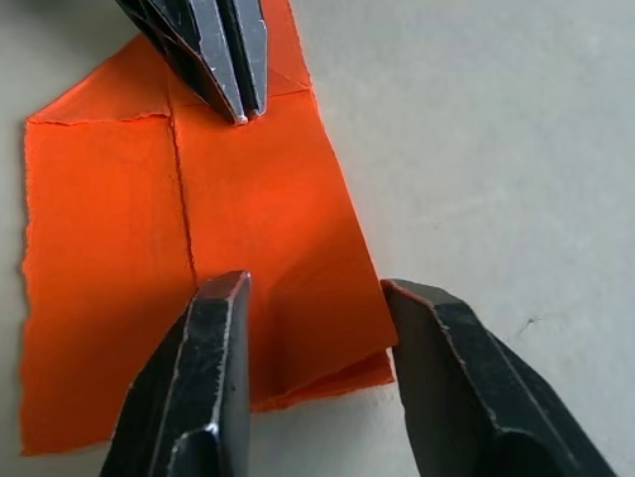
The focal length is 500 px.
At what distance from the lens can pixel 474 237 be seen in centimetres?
12.5

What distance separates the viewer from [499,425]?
0.061 m

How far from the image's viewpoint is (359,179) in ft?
0.414

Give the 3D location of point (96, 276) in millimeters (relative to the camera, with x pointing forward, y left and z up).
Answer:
(105, 48, -8)

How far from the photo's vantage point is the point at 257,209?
0.117m

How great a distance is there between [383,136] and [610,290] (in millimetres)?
67

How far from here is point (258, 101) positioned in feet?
0.409

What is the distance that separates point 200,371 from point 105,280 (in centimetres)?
5.2

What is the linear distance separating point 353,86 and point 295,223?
0.047m

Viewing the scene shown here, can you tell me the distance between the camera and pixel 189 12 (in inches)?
4.33

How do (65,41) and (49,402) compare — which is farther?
(65,41)

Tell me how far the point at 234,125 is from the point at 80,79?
0.149ft

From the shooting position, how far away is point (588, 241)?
0.129 metres

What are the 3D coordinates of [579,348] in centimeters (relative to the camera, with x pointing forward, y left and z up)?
(11.7, -6.0, -2.5)

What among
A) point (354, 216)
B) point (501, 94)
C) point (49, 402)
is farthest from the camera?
point (501, 94)

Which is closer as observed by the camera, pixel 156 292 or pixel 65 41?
pixel 156 292

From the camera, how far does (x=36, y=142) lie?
11.8 cm

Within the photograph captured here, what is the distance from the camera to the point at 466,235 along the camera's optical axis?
124 millimetres

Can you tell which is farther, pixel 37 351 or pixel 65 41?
pixel 65 41

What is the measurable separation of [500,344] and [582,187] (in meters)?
0.080

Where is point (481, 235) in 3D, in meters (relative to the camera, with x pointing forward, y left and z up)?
(0.125, -0.040, 0.001)

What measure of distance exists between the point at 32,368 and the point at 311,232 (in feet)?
0.215

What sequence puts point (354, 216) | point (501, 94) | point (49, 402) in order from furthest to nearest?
1. point (501, 94)
2. point (354, 216)
3. point (49, 402)
